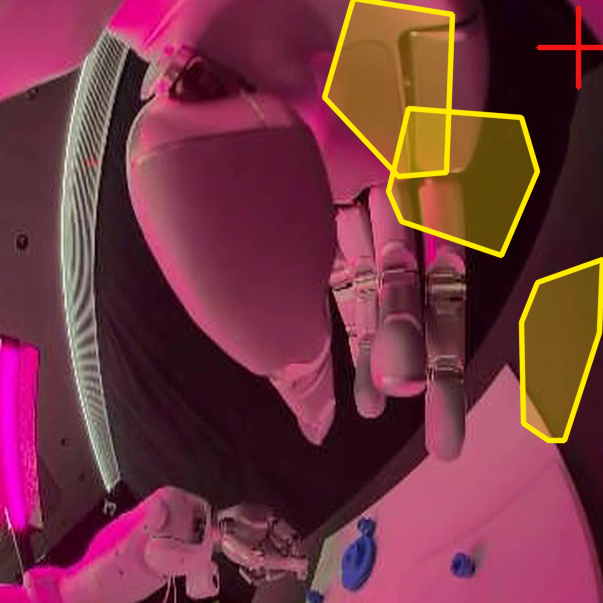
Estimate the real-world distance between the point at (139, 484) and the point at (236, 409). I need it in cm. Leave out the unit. 206.5
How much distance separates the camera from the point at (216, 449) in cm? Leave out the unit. 98.0
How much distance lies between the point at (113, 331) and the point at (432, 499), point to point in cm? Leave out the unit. 164.9
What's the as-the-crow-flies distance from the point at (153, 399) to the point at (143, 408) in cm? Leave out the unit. 19.7
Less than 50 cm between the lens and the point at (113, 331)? Nope
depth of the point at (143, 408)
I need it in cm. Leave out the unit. 117.6
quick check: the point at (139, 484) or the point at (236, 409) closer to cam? point at (236, 409)
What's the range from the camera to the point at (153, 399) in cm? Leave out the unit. 109.8
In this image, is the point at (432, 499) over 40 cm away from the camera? Nope
